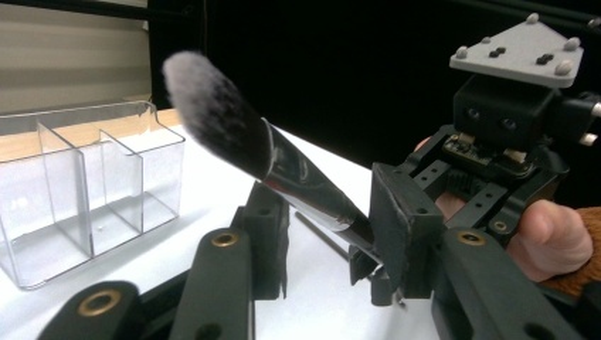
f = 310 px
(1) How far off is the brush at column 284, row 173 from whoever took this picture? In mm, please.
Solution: 70 millimetres
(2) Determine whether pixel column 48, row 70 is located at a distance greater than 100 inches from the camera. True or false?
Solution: false
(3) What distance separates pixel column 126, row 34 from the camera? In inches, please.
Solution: 55.4 inches
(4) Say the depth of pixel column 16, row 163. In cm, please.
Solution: 16.7 centimetres
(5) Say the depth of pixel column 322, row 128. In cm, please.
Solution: 102.6 centimetres
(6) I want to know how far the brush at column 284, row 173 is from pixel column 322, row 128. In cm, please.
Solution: 96.9 centimetres
